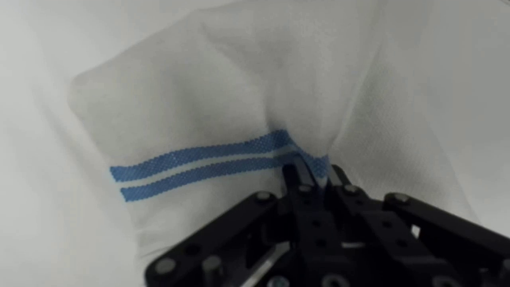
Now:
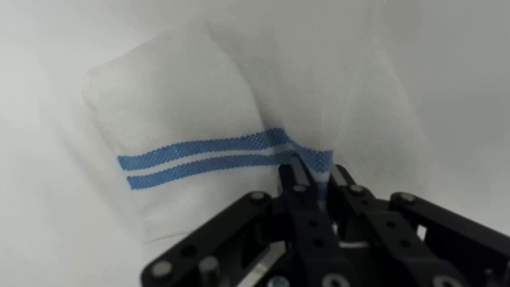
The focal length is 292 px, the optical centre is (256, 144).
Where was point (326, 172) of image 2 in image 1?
on the gripper
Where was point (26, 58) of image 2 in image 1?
[4, 225]
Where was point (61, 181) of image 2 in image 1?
out of view
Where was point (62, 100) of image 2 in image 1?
[34, 257]
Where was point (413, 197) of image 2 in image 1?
on the gripper
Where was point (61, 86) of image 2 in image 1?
[34, 248]
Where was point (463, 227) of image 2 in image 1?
on the gripper
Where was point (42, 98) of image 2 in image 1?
[16, 254]
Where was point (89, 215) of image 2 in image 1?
out of view
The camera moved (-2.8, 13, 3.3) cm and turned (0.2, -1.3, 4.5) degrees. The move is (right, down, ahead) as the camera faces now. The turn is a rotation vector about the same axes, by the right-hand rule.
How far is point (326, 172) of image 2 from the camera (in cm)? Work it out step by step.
Match in image 1: it moves with the camera, so can't triangulate
Estimated depth ≈ 15.1 cm
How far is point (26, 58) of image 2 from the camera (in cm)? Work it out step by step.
Match in image 1: (4, 225)
Lens distortion: small
Corrected for the turn = (4, 225) rotated by (-0.2, 1.3, -4.5) degrees = (22, 244)
Shift in y = 244 − 58 = 186 px
Pixels from centre = 244 − 144 = 100 px
Depth = (focal length × move down − pixels from centre × move ahead) ÷ shift = (292 × 13 − 100 × 3.3) ÷ 186 = (3796 − 330) ÷ 186 = 3466 ÷ 186 = 18.6 cm
